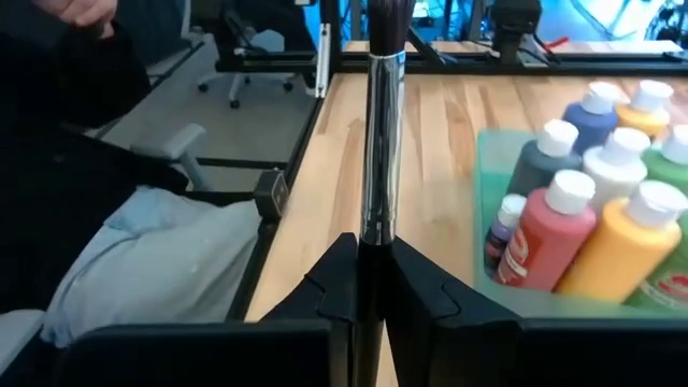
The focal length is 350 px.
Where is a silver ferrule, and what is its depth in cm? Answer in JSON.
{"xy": [385, 66], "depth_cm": 7.3}
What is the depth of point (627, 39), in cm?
270.4
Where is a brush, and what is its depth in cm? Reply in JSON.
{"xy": [383, 103], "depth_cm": 7.5}
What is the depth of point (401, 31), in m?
0.071
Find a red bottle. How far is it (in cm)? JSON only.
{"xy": [557, 218], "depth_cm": 26.3}
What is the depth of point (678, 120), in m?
0.578
